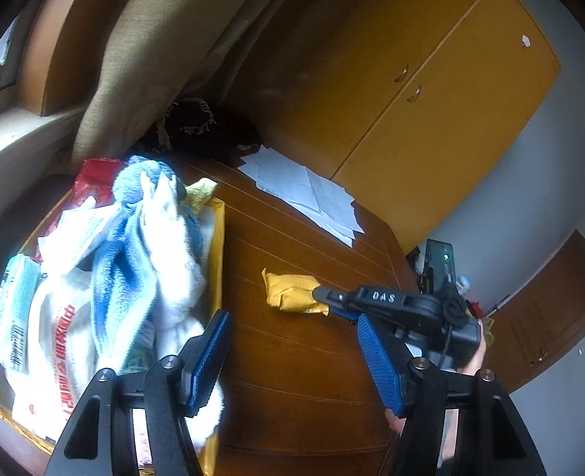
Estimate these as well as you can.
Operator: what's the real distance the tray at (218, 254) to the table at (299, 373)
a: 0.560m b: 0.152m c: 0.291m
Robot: b
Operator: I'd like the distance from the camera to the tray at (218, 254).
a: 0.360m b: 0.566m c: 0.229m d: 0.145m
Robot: c
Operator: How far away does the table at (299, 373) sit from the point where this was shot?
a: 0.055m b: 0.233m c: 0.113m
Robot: b
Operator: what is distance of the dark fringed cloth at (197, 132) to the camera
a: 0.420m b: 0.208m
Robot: a
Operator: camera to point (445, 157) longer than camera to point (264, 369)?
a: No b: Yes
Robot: b
